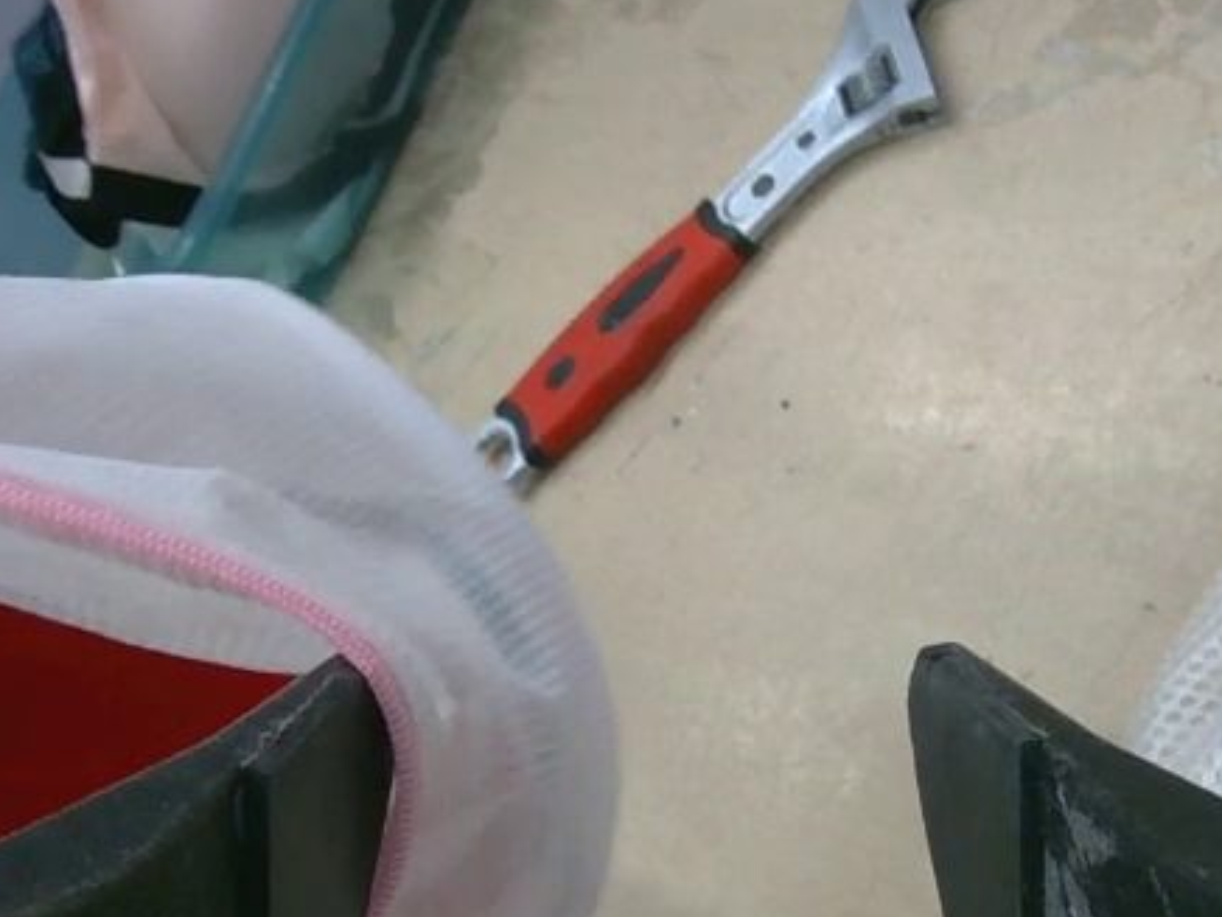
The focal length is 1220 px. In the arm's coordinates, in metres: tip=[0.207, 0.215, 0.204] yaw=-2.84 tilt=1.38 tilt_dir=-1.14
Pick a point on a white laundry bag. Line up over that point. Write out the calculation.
White laundry bag: at (158, 503)
Going straight down, the gripper lands at: (1093, 891)
Error right in the picture: about -0.030 m
Error up in the picture: about 0.009 m
Picture right, in the arm's axes = (cos(yaw), sin(yaw)) = (cos(-2.84), sin(-2.84)) = (-0.955, -0.297)
Picture up, in the arm's axes = (-sin(yaw), cos(yaw)) = (0.297, -0.955)
Move = error right * picture right + error up * picture up = -0.030 * (-0.955, -0.297) + 0.009 * (0.297, -0.955) = (0.031, 0.000) m
New position = tip + move = (0.207, 0.215) + (0.031, 0.000) = (0.238, 0.215) m
Distance to move = sqrt(0.031^2 + 0.000^2) = 0.031 m
Lined up already (within 0.02 m)? 0.031 >= 0.02, so no
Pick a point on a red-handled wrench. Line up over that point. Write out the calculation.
Red-handled wrench: at (867, 105)
Going straight down, the gripper lands at: (1093, 891)
Error right in the picture: about -0.030 m
Error up in the picture: about 0.252 m
Picture right, in the arm's axes = (cos(yaw), sin(yaw)) = (cos(-2.84), sin(-2.84)) = (-0.955, -0.297)
Picture up, in the arm's axes = (-sin(yaw), cos(yaw)) = (0.297, -0.955)
Move = error right * picture right + error up * picture up = -0.030 * (-0.955, -0.297) + 0.252 * (0.297, -0.955) = (0.103, -0.232) m
New position = tip + move = (0.207, 0.215) + (0.103, -0.232) = (0.310, -0.017) m
Distance to move = sqrt(0.103^2 + (-0.232)^2) = 0.254 m
Lined up already (within 0.02 m)? 0.254 >= 0.02, so no
